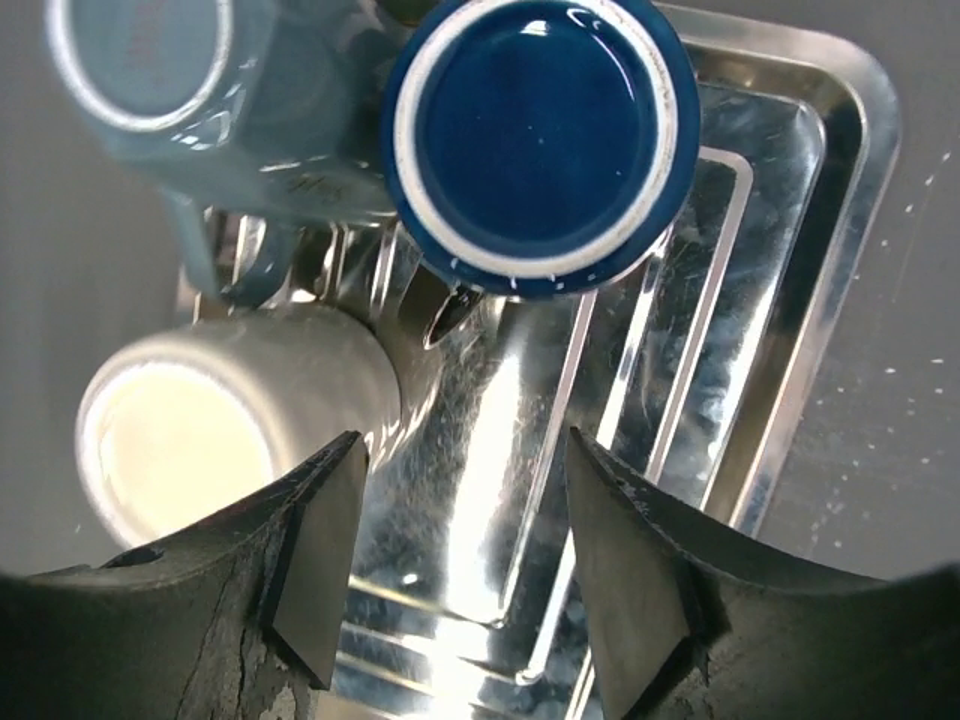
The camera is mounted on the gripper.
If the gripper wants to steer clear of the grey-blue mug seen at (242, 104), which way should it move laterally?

right

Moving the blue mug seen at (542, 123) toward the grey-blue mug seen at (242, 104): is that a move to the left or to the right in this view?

left

